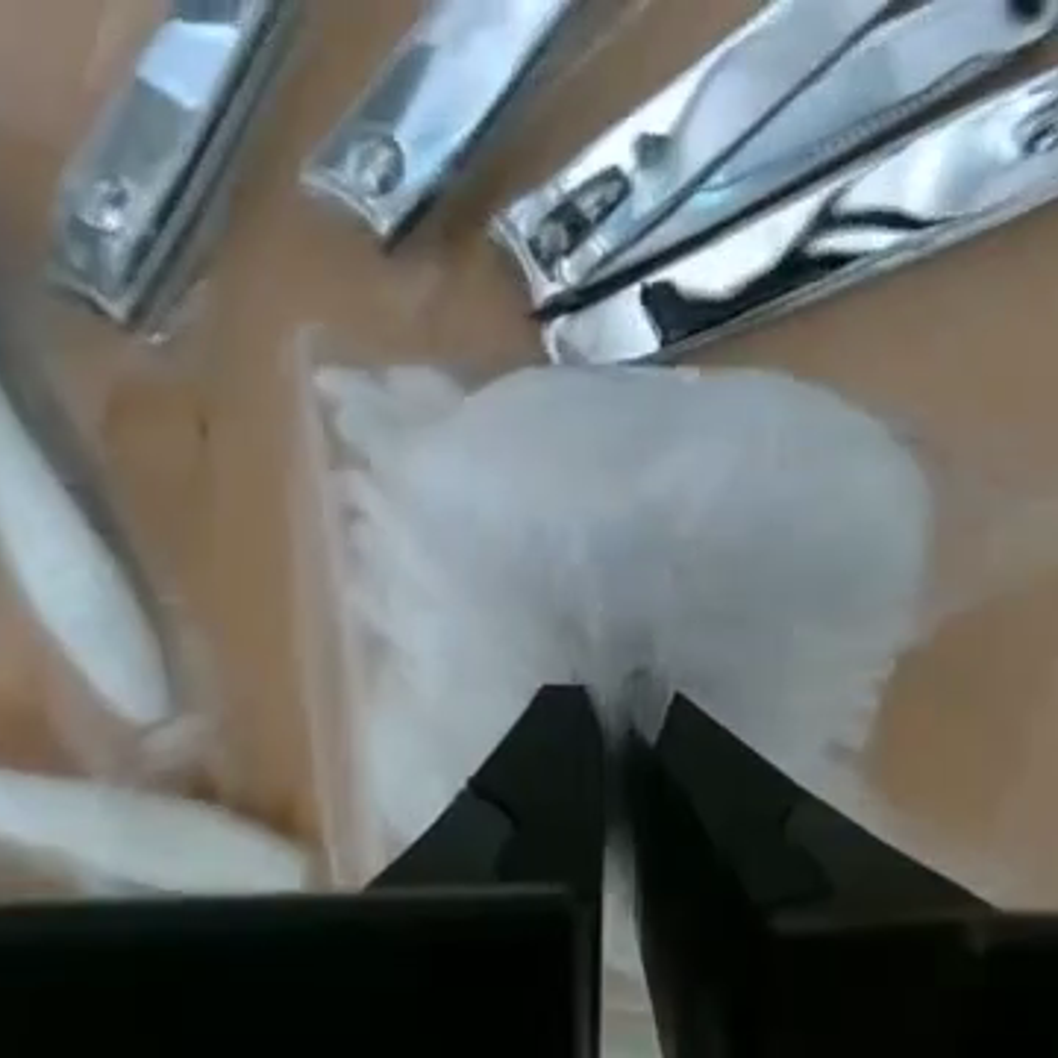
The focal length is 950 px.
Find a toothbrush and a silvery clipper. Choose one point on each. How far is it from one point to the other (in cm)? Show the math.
Toothbrush: pixel (72, 577), depth ≈ 13.4 cm
Silvery clipper: pixel (1056, 130), depth ≈ 11.3 cm
Offset in the image plane ≈ 13.9 cm
Depth offset = 13.4 - 11.3 = 2.1 cm
Distance = √(offset in the image plane² + depth offset²) = √(13.9² + 2.1²) = 14.1 cm
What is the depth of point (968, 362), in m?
0.124
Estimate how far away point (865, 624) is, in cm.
11.5
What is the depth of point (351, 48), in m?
0.128
